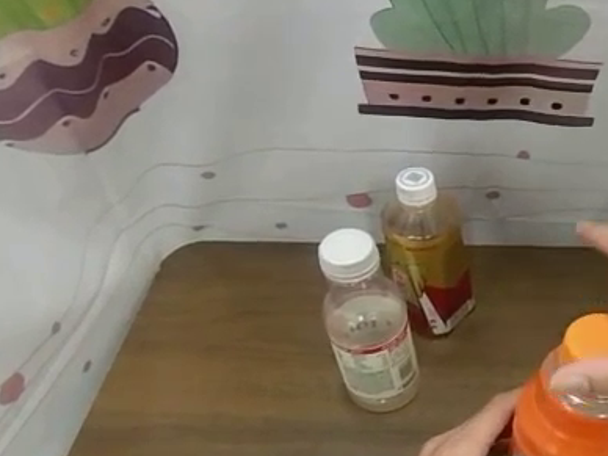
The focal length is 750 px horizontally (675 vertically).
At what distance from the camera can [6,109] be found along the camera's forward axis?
1.892ft

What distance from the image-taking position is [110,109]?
64.0 cm

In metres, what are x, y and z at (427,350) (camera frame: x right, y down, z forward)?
(0.111, 0.123, 0.670)

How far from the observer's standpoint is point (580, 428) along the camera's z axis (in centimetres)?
35.2

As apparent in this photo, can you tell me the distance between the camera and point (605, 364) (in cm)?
29.7

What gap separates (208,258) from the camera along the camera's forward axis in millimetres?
800

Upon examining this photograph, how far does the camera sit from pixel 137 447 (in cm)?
65.1

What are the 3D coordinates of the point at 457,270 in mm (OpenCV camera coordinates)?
(131, 41, 627)

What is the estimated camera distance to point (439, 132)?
62.6cm

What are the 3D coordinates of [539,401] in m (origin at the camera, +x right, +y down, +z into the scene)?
(0.118, 0.097, 0.362)

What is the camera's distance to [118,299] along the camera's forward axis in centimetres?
73.8

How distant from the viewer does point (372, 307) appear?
56.1cm
